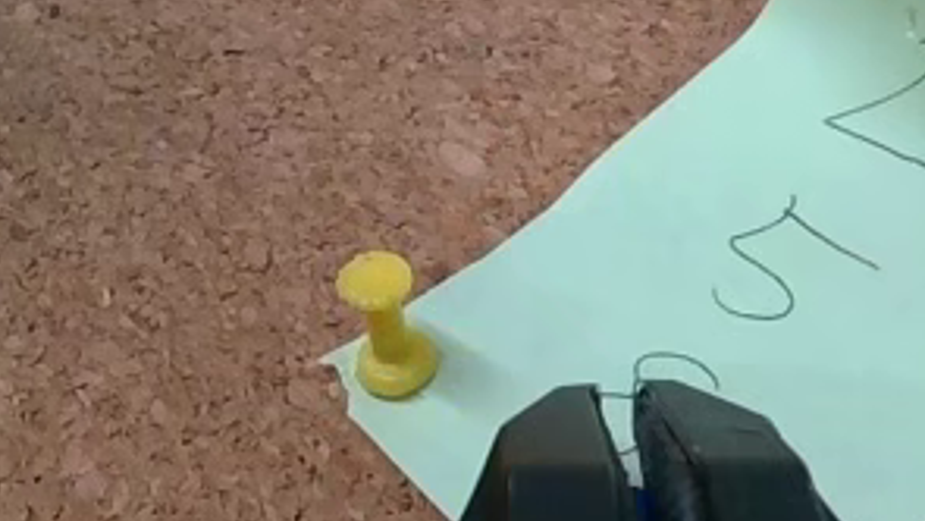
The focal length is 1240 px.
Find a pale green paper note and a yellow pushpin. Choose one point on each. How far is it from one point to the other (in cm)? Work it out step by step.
Pale green paper note: at (888, 268), depth ≈ 12.2 cm
Yellow pushpin: at (390, 327), depth ≈ 11.2 cm
Difference in the image plane ≈ 4.9 cm
Depth difference = 12.2 − 11.2 = 1.0 cm
Straight-line distance = √(difference in the image plane² + depth difference²) = √(4.9² + 1.0²) = 5.0 cm
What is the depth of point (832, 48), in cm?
14.3
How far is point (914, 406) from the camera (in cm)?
11.2
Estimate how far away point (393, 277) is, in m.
0.110
